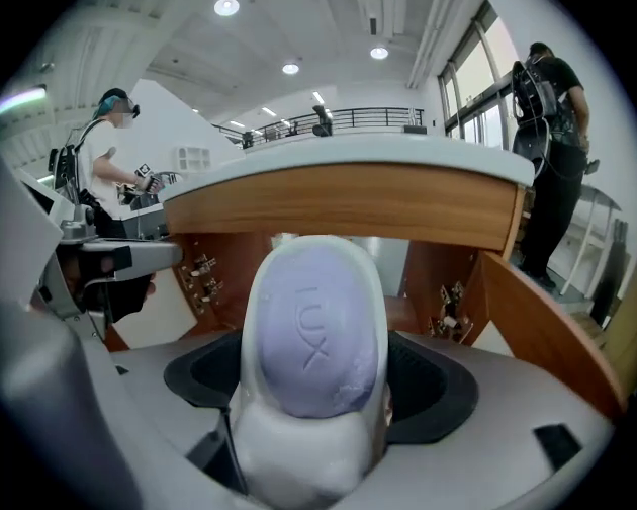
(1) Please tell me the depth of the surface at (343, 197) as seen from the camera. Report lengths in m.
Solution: Depth: 0.137 m.
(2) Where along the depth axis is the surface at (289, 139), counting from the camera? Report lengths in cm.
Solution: It's roughly 509.0 cm from the lens.
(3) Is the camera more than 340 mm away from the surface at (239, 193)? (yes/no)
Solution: no
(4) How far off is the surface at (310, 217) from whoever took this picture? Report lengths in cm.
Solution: 15.5 cm, roughly.
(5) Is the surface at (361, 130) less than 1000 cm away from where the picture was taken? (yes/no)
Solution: yes
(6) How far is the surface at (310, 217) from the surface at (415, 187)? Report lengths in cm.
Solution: They're about 10.2 cm apart.
